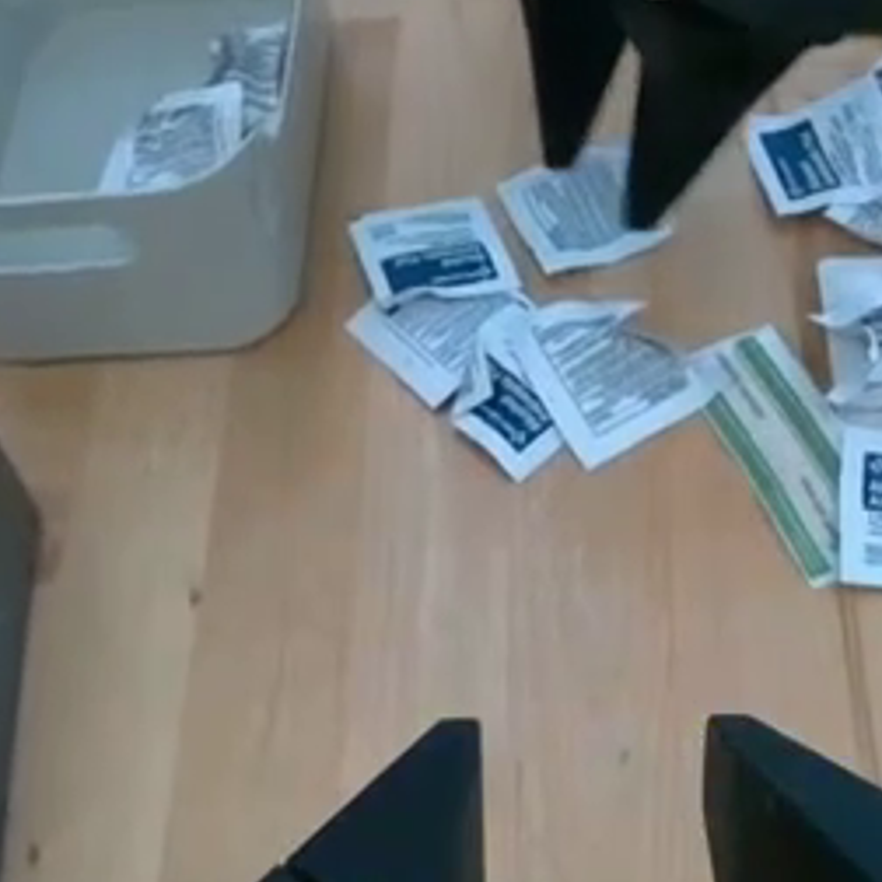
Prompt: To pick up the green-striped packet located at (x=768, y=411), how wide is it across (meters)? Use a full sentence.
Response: Edge to edge, the green-striped packet located at (x=768, y=411) spans 0.030 m.

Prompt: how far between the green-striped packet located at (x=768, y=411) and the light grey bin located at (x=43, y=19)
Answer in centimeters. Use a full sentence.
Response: The segment joining the green-striped packet located at (x=768, y=411) and the light grey bin located at (x=43, y=19) has a length of 33.9 cm.

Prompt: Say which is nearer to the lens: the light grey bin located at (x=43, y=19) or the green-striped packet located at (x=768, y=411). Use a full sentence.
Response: Of the light grey bin located at (x=43, y=19) and the green-striped packet located at (x=768, y=411), the one in front from the camera's view is the green-striped packet.

